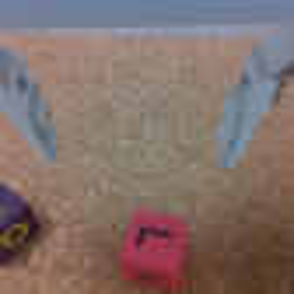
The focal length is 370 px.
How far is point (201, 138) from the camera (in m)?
0.307
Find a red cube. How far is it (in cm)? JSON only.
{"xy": [152, 253], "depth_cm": 21.2}
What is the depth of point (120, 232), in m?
0.257
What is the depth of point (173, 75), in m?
0.356
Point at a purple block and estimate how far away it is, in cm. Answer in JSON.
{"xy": [19, 225], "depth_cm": 23.8}
